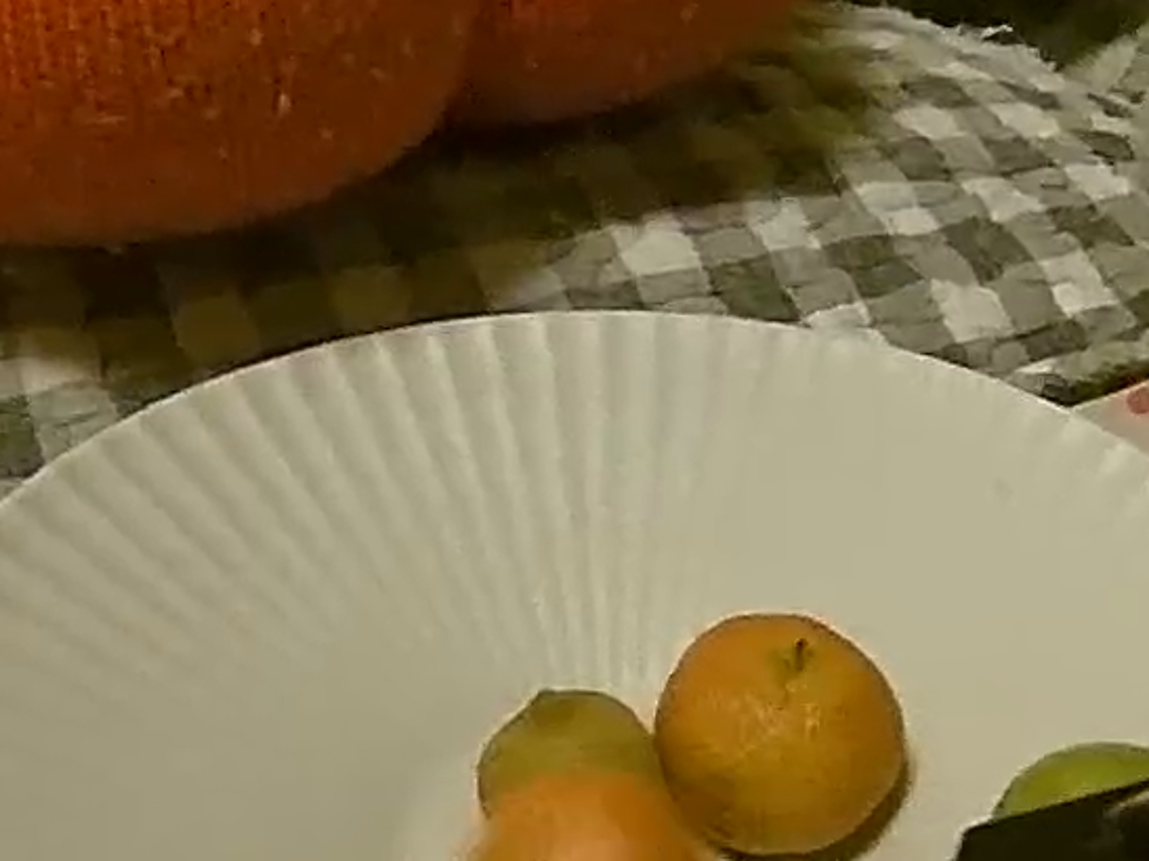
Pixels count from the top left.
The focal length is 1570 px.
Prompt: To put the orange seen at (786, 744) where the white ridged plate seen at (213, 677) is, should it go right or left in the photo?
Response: left

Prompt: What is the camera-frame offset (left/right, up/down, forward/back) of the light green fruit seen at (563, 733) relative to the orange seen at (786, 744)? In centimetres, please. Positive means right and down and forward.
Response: [-3.1, -0.2, 0.1]

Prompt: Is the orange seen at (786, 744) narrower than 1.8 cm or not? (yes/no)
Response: no

